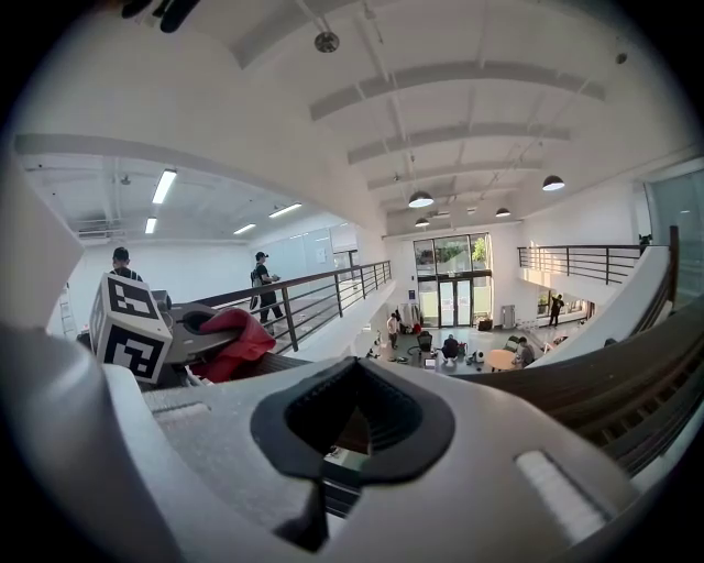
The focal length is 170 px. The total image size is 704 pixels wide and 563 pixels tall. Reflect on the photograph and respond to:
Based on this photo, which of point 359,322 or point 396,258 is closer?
point 359,322

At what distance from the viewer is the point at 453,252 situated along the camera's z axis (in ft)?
22.685

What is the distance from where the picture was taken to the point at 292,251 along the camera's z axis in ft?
19.098

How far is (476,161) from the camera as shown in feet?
11.362

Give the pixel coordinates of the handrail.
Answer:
(617, 374)

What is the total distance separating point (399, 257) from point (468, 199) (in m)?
3.875

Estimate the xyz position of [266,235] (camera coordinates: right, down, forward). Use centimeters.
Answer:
(-372.5, -173.1, 618.7)

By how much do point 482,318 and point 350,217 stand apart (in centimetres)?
760.9

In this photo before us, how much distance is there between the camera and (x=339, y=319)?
298.5 centimetres

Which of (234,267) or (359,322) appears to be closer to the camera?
(359,322)

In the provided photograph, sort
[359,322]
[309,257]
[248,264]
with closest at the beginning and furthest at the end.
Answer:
1. [359,322]
2. [309,257]
3. [248,264]

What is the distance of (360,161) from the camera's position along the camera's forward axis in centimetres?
342.6

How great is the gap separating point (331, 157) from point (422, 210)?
5.021m

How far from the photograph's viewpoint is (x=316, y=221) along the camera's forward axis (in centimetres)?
541.5

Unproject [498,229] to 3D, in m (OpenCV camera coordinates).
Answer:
(6.149, -2.140, 5.837)

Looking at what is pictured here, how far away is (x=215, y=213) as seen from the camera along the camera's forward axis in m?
4.658

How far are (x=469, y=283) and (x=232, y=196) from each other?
9.746 meters

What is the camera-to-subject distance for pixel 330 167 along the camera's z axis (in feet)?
9.272

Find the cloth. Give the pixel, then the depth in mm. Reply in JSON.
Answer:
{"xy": [239, 344], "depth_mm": 189}
